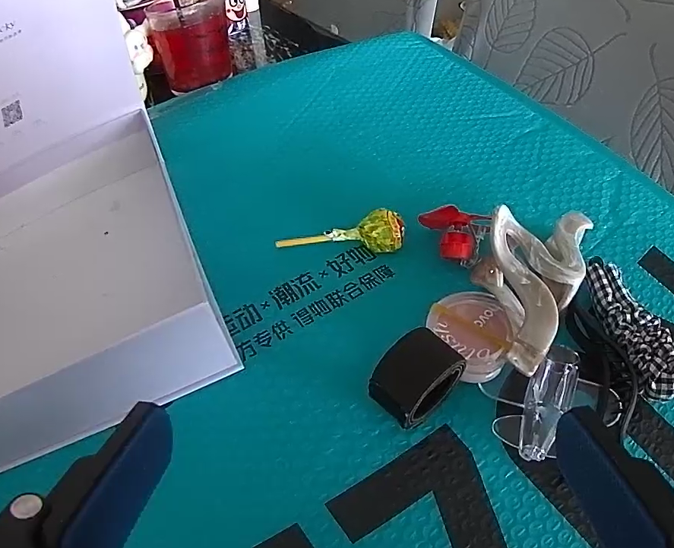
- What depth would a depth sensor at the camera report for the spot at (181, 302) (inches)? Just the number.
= 10.8
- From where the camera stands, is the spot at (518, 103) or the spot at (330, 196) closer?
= spot at (330, 196)
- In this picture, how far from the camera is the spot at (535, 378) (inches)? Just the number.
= 7.9
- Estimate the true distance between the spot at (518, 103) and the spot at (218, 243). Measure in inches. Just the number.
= 11.3
